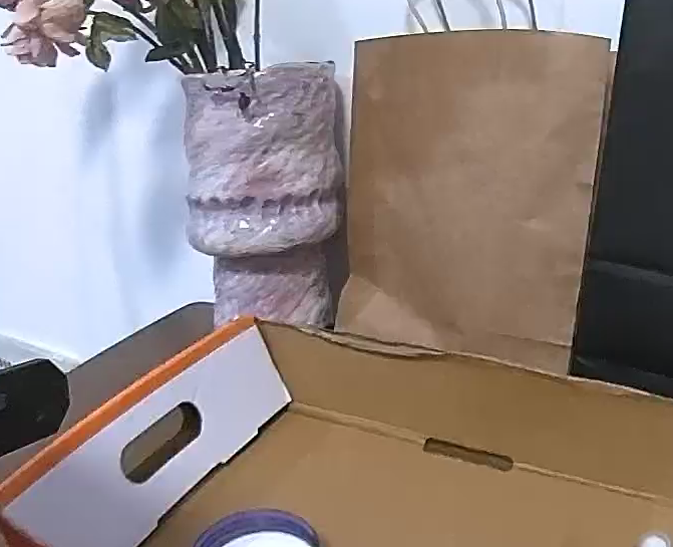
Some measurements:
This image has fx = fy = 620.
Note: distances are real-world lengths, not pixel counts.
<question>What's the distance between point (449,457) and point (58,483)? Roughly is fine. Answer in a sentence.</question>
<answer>It's about 9 in.</answer>
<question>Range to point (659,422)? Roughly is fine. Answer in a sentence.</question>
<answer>It's roughly 11 in from the lens.</answer>
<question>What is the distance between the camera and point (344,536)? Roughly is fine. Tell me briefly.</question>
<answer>Roughly 12 in.</answer>
